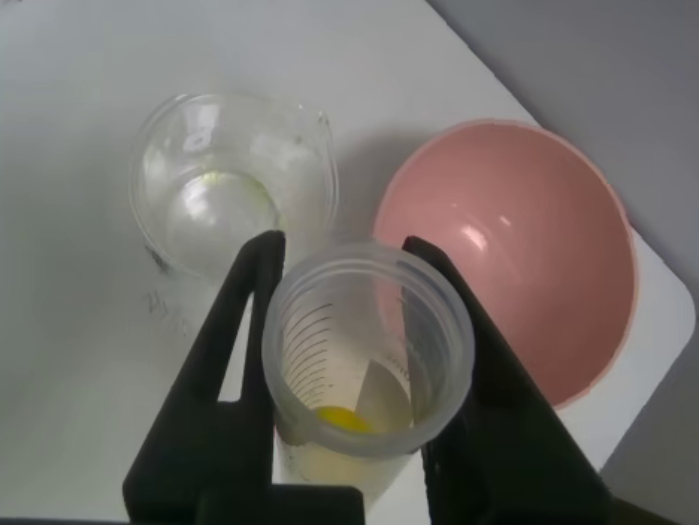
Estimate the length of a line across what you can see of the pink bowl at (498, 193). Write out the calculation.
Physical size ≈ 14.3 cm
Edge pixels: (425, 145), (625, 334)
Size in pixels = sqrt((625 - 425)^2 + (334 - 145)^2) = 275 px
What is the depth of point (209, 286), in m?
0.281
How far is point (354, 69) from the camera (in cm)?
31.4
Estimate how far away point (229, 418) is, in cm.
7.5
